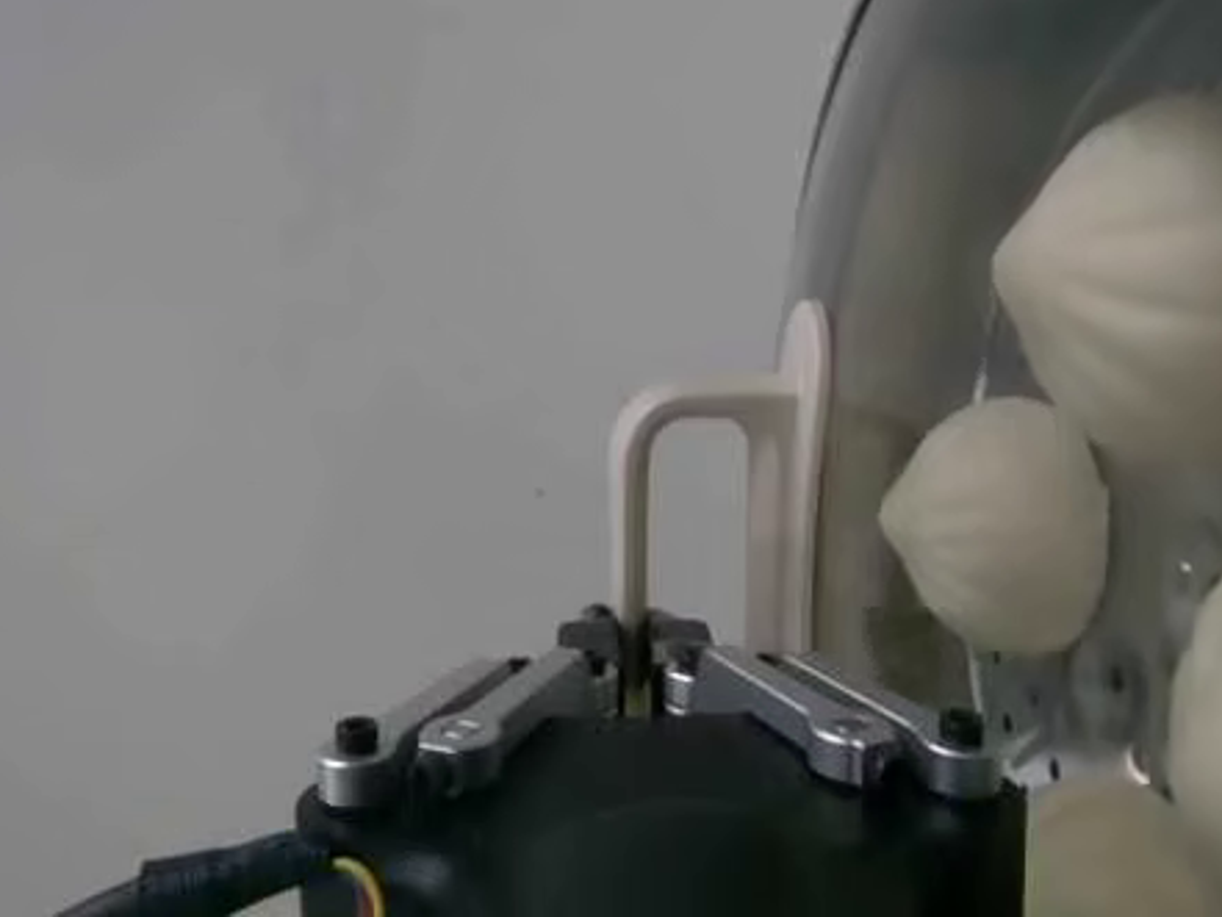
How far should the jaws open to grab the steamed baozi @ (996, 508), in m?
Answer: about 0.058 m
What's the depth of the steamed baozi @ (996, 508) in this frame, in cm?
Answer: about 24.5 cm
